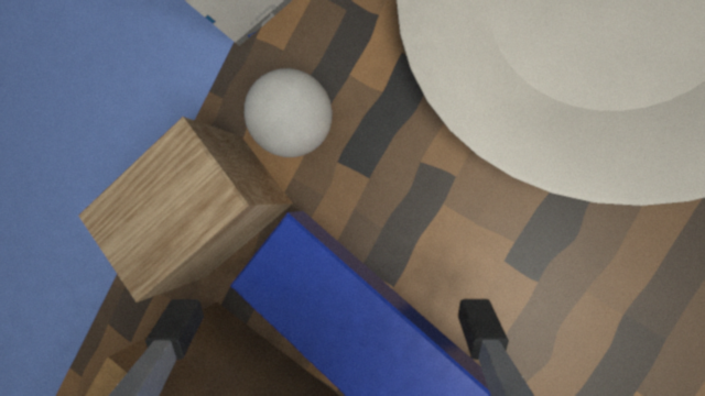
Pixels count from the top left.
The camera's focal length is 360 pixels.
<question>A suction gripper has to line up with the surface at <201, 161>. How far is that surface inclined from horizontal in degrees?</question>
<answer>0 degrees.</answer>
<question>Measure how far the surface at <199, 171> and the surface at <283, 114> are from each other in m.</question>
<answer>0.040 meters.</answer>
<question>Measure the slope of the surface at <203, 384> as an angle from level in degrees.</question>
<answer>90 degrees.</answer>
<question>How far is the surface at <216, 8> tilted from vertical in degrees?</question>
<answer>0 degrees.</answer>
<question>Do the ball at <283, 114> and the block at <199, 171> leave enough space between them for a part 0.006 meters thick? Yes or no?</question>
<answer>Yes.</answer>
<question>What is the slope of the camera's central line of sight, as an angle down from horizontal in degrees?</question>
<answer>79 degrees.</answer>
